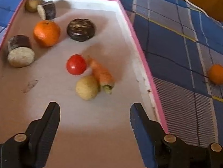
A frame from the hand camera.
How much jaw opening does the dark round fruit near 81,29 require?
4.4 centimetres
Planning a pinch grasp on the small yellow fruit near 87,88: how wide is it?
2.6 centimetres
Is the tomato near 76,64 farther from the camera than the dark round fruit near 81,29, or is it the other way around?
the dark round fruit
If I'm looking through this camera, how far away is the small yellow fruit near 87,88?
17.5 centimetres
